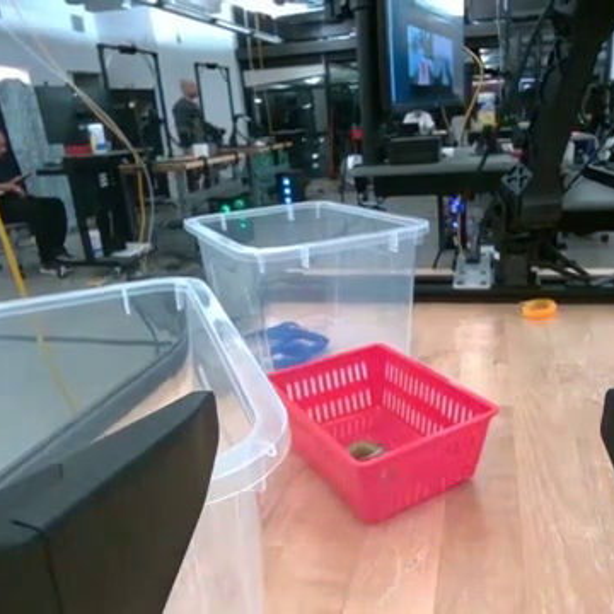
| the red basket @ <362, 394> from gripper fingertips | 0.355 m |
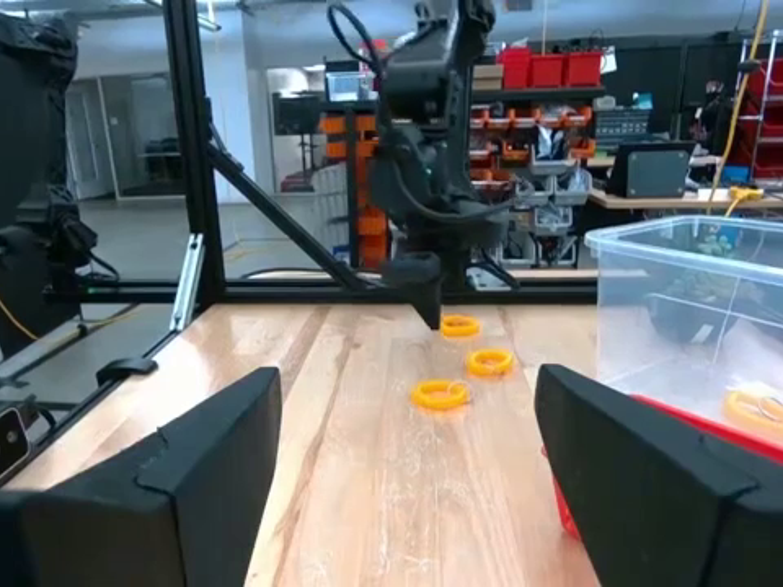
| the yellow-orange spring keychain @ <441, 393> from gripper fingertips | 0.415 m |
